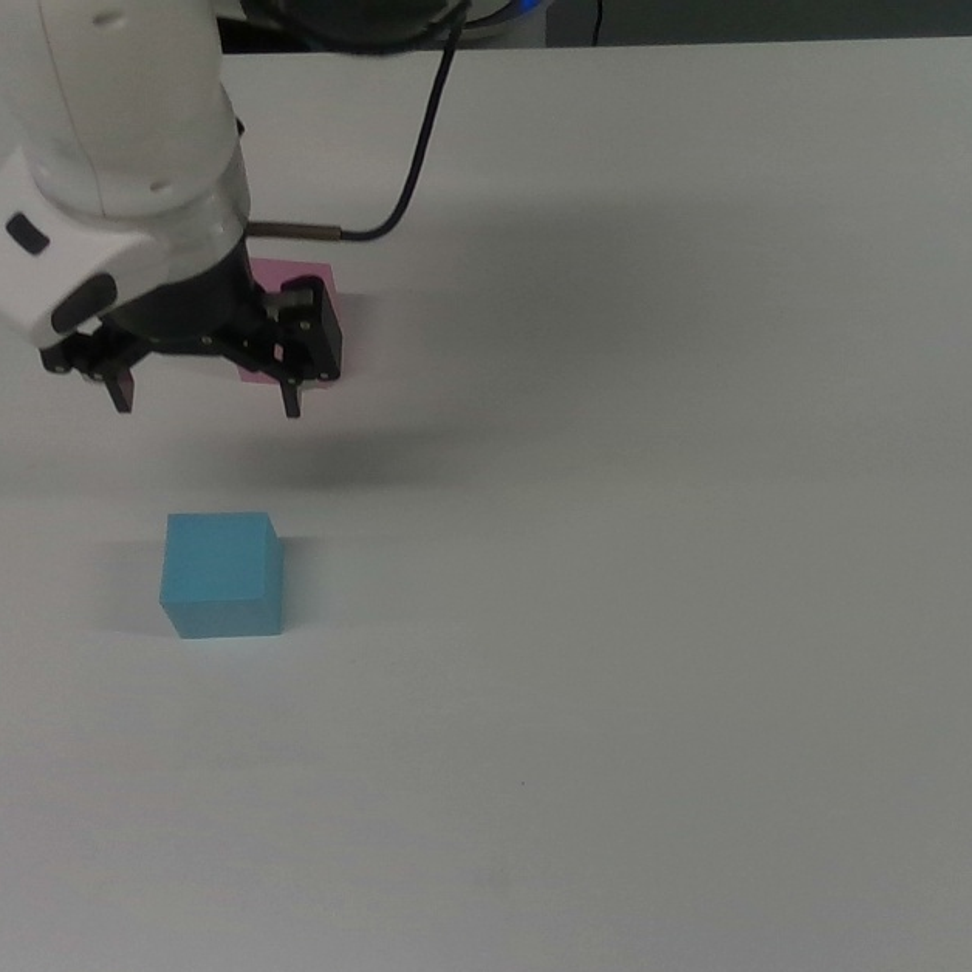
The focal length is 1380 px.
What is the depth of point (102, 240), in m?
0.569
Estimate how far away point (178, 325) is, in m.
0.645
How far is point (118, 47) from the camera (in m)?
0.481
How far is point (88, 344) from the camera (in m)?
0.727
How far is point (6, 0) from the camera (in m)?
0.466
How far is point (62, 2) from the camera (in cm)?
46.4
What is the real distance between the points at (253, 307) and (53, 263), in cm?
12.5
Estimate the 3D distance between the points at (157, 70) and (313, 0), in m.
0.083
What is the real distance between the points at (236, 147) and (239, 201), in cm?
2.5
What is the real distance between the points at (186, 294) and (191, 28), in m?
0.150
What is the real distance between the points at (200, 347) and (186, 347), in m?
0.019
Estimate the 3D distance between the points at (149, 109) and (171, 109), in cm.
0.9
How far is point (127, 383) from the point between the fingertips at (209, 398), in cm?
4.5
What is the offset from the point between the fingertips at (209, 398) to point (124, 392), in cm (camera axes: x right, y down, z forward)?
-4.2, -0.1, -1.9
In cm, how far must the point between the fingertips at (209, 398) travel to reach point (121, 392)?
4.9
